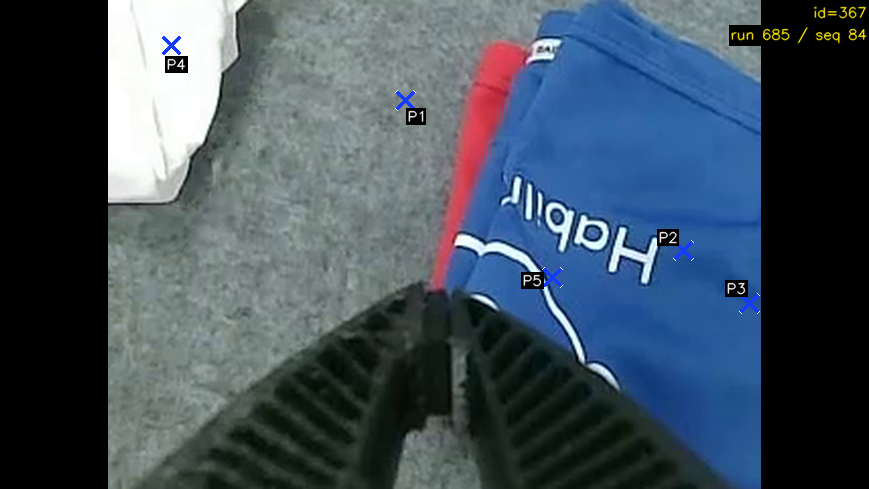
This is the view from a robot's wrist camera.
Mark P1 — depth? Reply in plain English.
Mark P1 sits 404 millimetres from the camera.

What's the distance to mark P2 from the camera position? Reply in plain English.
Measured from the camera, mark P2 is 377 millimetres away.

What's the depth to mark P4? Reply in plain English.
Seen from the camera, mark P4 lies at a depth of 369 millimetres.

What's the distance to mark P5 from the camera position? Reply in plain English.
The distance from the camera to mark P5 is 364 millimetres.

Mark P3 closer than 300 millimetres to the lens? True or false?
false

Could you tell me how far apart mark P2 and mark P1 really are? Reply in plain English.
The straight-line distance between mark P2 and mark P1 is 137 millimetres.

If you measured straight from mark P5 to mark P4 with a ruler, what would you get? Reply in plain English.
Measured point to point, mark P5 and mark P4 are 177 millimetres apart.

